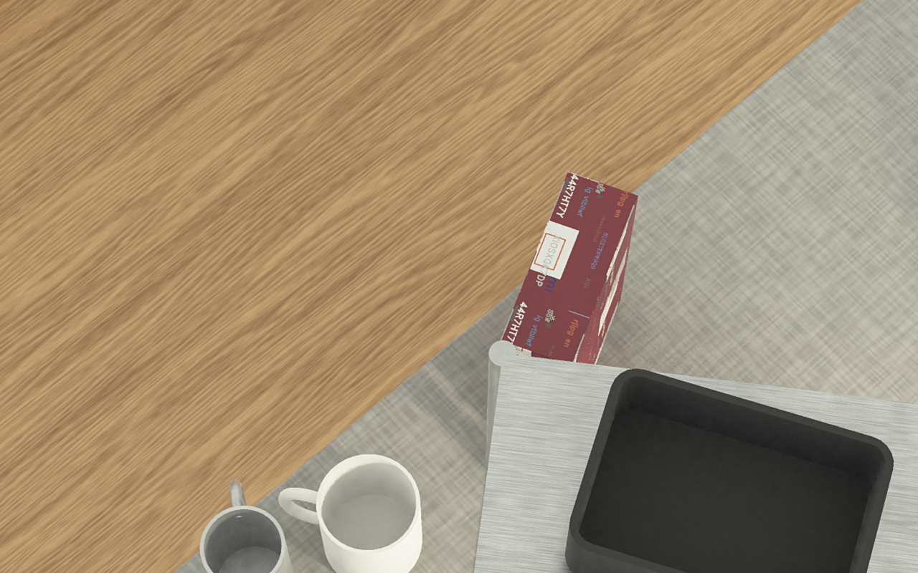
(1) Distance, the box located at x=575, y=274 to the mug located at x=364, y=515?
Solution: 1.0 ft.
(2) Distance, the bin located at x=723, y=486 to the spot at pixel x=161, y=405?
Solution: 4.3 ft.
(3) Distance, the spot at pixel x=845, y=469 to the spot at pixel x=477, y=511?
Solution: 1.3 ft.
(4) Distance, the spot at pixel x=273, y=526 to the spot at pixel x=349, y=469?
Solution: 0.3 ft.
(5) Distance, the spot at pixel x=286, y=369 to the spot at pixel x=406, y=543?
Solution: 3.4 ft.
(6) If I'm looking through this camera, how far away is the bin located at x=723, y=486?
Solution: 5.5 ft.
